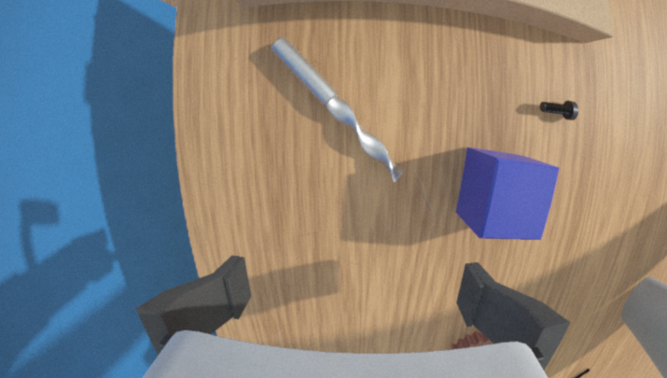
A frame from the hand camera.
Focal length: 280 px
The distance from the camera to the block at (506,194) is 4.1 inches.
From where the picture was taken, the surface at (562,211) is about 5.4 inches away.
The surface at (298,165) is at a depth of 5.7 inches.
Looking through the camera, the surface at (394,130) is about 5.3 inches away.
The z-distance from the camera to the bolt at (564,109) is 4.5 inches.
